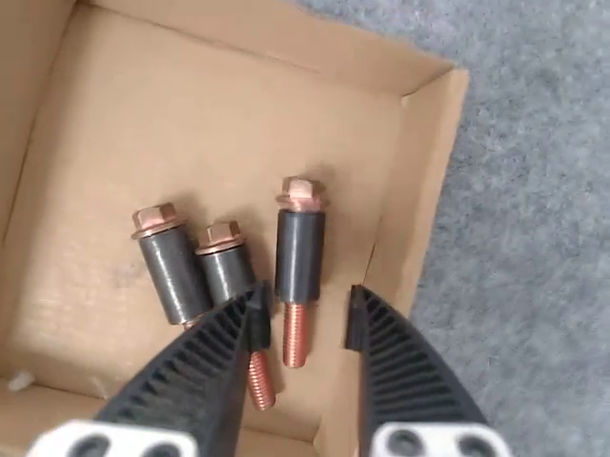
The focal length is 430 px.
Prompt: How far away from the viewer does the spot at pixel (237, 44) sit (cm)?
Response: 17.1 cm

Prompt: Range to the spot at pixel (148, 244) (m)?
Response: 0.154 m

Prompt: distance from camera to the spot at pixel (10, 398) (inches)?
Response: 6.1 in

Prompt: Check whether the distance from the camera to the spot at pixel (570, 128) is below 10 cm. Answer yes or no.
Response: no

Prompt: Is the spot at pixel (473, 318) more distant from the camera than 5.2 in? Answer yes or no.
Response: yes

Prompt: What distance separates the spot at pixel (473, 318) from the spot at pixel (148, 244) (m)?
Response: 0.134 m

